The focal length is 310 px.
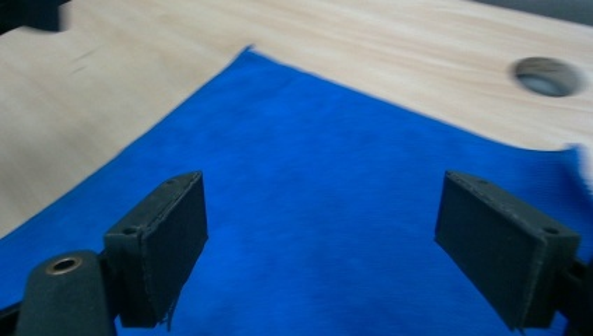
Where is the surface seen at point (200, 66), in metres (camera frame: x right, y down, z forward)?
(-0.094, -0.100, 0.301)

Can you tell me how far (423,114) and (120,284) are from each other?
0.226m

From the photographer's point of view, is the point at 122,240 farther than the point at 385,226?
No

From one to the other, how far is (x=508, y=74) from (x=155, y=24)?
37.1 cm

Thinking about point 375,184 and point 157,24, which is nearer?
point 375,184

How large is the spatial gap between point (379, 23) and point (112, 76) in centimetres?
27.8

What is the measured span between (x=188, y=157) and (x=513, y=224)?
0.690ft

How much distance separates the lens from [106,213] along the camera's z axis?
0.210 m

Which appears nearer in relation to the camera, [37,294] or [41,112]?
[37,294]

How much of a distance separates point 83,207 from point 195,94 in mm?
127

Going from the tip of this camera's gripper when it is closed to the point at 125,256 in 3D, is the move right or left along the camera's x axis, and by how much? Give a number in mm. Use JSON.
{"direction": "left", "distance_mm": 44}

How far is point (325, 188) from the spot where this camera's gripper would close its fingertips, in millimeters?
92

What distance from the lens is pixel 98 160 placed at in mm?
243

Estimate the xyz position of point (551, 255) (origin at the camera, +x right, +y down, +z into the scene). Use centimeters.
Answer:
(5.2, 1.8, 6.1)

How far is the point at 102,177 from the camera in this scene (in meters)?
0.231

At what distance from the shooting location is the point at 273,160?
221 millimetres

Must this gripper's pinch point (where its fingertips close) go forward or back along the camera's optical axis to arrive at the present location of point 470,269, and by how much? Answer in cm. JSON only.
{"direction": "back", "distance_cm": 3.2}

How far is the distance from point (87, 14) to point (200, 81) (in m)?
0.243

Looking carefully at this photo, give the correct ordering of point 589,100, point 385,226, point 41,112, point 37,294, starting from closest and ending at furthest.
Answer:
1. point 37,294
2. point 385,226
3. point 589,100
4. point 41,112

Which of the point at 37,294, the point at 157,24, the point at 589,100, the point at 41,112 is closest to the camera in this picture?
the point at 37,294

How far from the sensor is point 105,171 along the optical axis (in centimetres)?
23.3

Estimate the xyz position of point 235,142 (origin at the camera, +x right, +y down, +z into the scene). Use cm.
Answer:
(-4.6, -2.0, 23.5)

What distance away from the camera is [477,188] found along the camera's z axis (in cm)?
8.1

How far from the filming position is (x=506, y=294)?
0.228ft

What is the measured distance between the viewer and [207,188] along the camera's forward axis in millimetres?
212

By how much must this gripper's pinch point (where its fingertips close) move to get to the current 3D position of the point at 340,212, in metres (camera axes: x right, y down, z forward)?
(0.019, 0.022, 0.080)

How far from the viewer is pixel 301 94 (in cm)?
25.9
